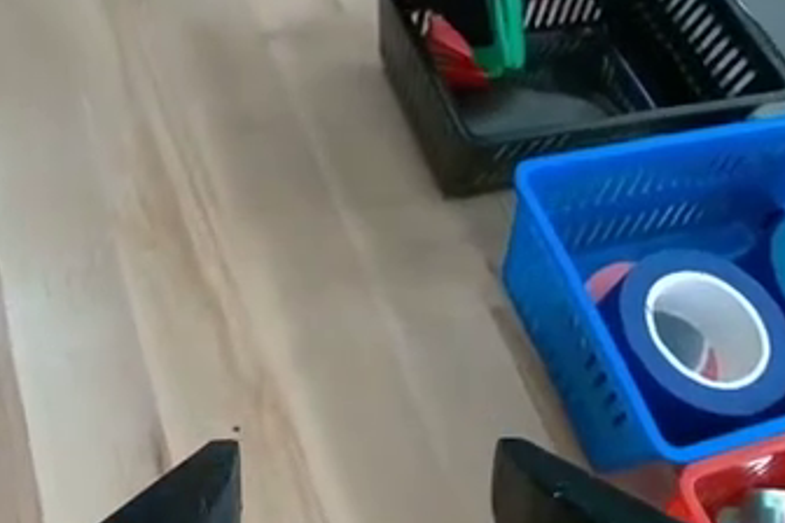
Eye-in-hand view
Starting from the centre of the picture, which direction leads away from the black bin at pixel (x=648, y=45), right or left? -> left
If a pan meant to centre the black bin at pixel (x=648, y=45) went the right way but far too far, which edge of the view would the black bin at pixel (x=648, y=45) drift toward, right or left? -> left
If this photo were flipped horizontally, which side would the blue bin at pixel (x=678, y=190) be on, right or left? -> left
